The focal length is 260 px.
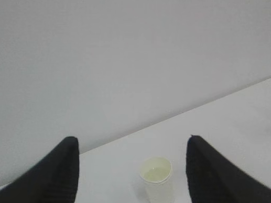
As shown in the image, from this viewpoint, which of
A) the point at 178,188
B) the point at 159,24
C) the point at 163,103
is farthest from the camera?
the point at 163,103

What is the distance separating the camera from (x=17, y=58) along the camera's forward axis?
602 mm

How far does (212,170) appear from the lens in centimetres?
8.9

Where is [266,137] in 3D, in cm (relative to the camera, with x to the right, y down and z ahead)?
(33.2, 9.1, 67.3)

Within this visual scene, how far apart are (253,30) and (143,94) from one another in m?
0.406

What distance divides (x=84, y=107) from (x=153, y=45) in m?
0.260

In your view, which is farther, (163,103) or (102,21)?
(163,103)

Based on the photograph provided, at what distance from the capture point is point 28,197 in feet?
0.238

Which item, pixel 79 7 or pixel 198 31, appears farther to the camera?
pixel 198 31

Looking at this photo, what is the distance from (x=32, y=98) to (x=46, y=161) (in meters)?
0.615

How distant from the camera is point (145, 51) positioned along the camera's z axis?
0.717 m

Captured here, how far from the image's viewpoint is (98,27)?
25.19 inches

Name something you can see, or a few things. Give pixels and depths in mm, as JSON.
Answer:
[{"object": "table", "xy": [243, 122], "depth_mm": 746}, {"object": "paper cup", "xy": [158, 182], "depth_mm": 495}]

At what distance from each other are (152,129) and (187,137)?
0.387ft

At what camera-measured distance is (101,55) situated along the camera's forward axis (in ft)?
2.218

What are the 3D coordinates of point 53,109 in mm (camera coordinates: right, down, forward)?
(-221, 20, 695)

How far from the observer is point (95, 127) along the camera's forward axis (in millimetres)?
771

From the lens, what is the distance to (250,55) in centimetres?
86.3
